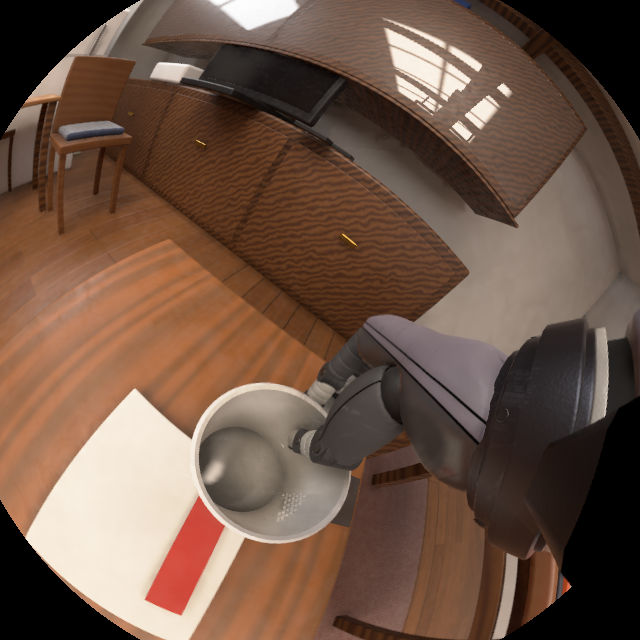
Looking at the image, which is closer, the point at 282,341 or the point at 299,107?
the point at 282,341

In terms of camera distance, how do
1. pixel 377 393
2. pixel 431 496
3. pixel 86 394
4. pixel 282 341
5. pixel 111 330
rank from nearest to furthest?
pixel 377 393 → pixel 86 394 → pixel 111 330 → pixel 282 341 → pixel 431 496

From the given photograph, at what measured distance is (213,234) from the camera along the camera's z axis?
1.25 metres

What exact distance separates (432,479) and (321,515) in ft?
5.00

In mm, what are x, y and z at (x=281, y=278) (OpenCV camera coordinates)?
(-229, -247, 1287)

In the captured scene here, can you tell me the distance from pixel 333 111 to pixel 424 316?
2.01 metres

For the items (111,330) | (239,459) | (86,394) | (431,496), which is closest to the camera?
(239,459)

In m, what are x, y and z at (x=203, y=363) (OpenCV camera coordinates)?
(-0.207, 0.077, 0.351)

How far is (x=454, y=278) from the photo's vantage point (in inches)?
39.88

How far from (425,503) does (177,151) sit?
270.2cm

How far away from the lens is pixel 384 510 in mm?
747

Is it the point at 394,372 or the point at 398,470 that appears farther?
the point at 398,470

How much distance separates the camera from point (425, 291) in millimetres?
1090

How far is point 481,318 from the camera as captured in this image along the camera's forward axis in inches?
70.47

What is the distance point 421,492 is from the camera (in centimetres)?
92.3

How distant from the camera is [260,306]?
116.3cm

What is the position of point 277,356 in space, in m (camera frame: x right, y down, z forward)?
(-0.091, 0.078, 0.464)

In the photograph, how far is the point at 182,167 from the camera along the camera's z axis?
3.313 feet

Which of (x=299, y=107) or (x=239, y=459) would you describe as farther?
(x=299, y=107)

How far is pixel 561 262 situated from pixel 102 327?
296.4 centimetres

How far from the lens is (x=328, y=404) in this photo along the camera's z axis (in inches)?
6.63

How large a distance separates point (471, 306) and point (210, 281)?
2.14 metres

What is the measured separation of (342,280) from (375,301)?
0.22m
